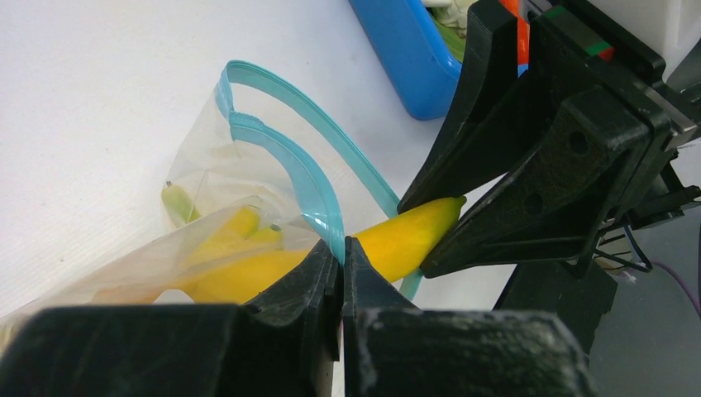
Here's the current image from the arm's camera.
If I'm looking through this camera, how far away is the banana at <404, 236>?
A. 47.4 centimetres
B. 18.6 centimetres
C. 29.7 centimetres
B
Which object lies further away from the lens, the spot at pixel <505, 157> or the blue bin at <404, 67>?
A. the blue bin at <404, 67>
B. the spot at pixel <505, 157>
A
